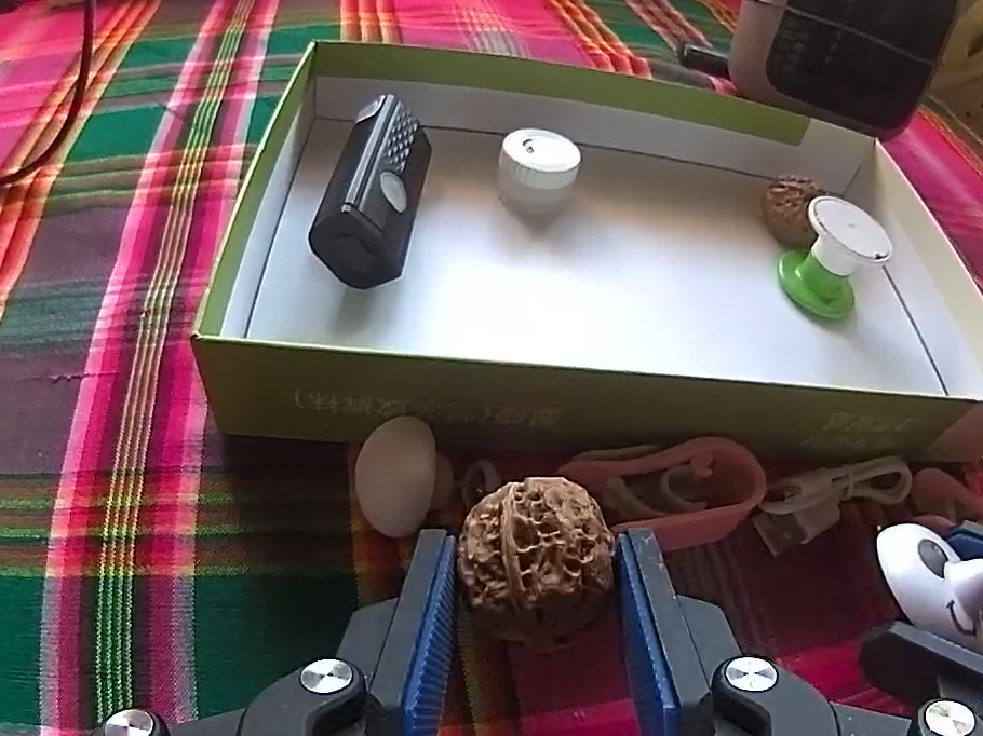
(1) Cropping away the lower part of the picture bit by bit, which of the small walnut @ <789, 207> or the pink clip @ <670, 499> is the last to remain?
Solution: The small walnut
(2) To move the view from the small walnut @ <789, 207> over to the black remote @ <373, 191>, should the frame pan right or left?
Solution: Left
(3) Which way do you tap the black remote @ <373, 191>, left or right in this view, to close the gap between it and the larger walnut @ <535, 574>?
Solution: Right
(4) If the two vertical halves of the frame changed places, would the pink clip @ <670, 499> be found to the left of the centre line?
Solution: Yes
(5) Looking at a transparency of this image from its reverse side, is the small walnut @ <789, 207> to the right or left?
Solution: Left
